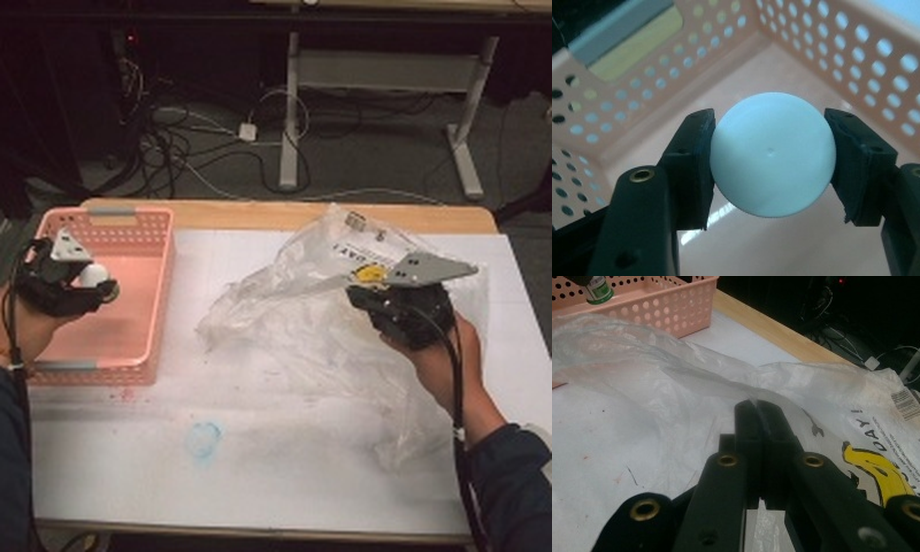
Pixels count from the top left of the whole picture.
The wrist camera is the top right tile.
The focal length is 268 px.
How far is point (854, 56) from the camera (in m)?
0.163
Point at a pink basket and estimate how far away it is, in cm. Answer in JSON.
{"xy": [888, 68], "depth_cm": 14.5}
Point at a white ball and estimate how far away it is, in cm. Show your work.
Location: (773, 153)
Edges: (773, 92), (773, 217)
Span in pixels = 217 - 92 = 125 px
Actual span: about 4.4 cm
Depth = focal length * actual span / span in pixels = 268 * 4.4 / 125 = 9.4 cm
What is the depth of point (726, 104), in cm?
22.9
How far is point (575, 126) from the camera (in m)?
0.207
